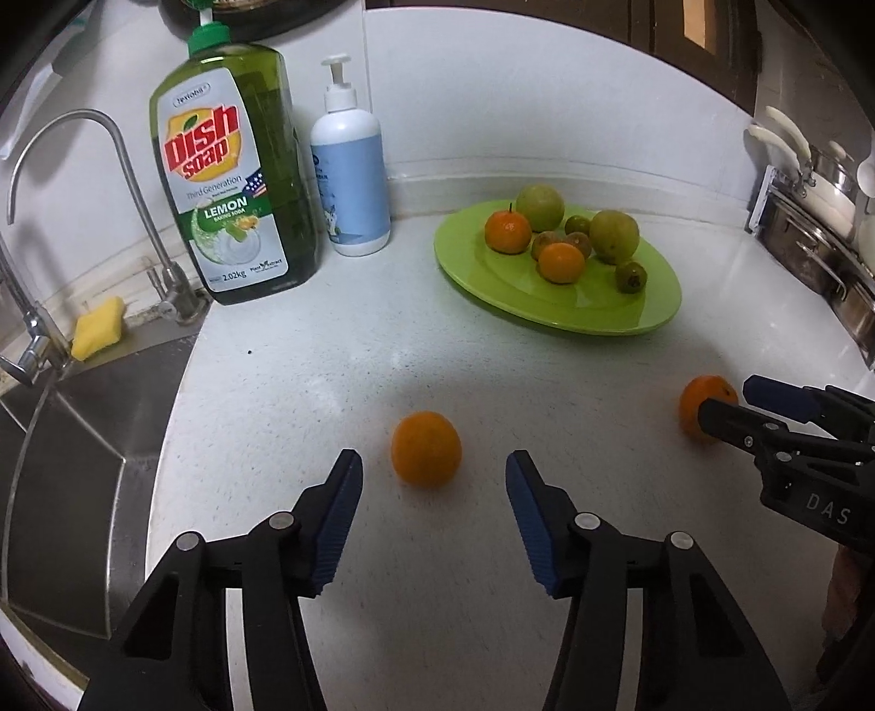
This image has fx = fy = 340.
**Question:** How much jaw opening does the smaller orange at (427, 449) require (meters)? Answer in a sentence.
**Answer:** A gripper closing on the smaller orange at (427, 449) needs an opening of about 0.032 m.

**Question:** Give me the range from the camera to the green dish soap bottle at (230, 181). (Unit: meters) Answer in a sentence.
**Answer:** Measured from the camera, the green dish soap bottle at (230, 181) is 0.178 m away.

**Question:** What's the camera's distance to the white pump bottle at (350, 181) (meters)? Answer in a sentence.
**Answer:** From where the picture was taken, the white pump bottle at (350, 181) is about 0.236 m away.

